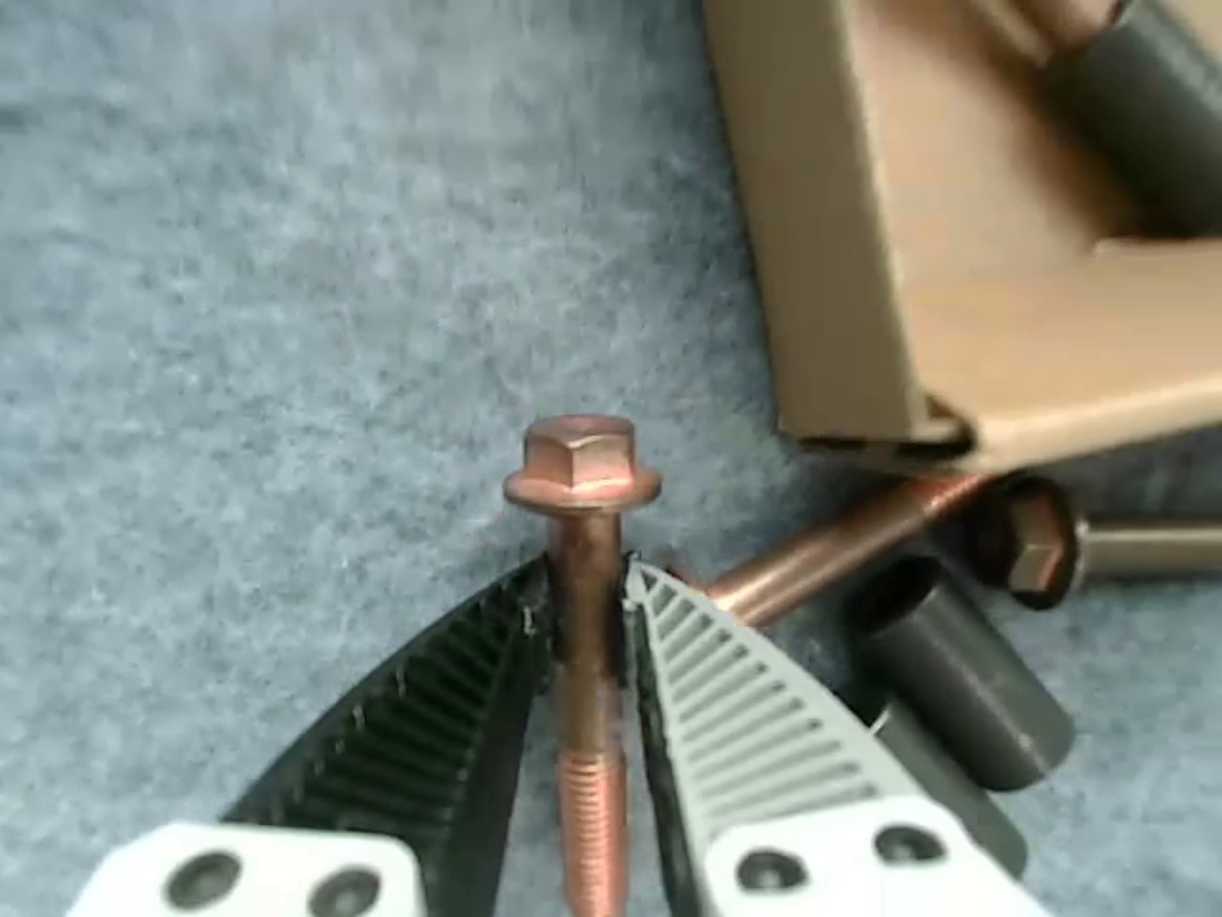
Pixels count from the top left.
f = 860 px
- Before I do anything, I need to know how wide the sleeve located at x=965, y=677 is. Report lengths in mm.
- Roughly 17 mm
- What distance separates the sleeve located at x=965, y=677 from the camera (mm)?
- Roughly 128 mm
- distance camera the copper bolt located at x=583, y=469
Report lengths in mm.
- Roughly 111 mm
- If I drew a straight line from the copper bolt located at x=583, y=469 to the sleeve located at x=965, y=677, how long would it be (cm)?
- Roughly 7 cm
